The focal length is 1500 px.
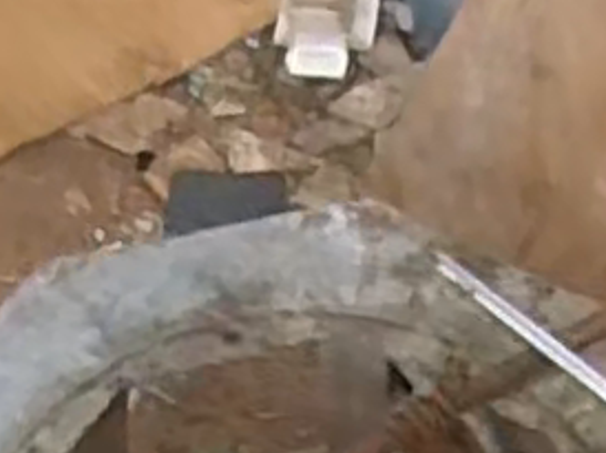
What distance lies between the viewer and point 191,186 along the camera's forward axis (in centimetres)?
124.3

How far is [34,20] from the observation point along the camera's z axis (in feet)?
4.343

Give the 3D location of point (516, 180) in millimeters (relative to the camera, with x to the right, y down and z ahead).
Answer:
(152, -33, 1069)

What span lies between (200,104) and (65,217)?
170 millimetres

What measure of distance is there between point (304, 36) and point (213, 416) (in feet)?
1.274

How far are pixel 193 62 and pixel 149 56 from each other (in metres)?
0.040

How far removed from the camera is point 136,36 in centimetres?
133.4

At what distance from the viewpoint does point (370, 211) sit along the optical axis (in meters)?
0.742

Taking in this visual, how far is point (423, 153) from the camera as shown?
1.180 metres

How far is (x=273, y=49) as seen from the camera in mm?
1358

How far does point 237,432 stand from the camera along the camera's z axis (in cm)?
109.5

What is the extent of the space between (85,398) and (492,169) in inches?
19.55

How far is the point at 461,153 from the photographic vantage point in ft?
3.725

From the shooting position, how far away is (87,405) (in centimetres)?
67.3

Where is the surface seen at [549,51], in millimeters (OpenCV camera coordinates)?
(173, -123, 1048)

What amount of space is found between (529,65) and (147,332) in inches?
18.25

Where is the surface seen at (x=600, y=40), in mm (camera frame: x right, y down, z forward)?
(201, -126, 1011)

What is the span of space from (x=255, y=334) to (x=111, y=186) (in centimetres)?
55.6
